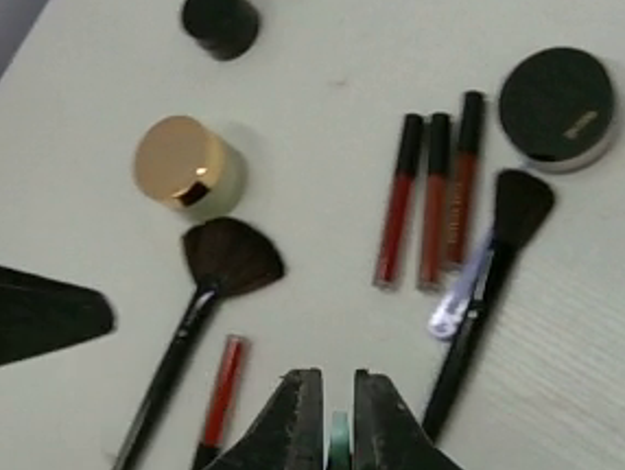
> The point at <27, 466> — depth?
approx. 56.1cm
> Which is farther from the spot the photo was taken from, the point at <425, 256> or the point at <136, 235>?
the point at <136, 235>
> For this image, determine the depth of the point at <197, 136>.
approx. 52.2cm
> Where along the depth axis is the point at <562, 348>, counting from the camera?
approx. 43.2cm
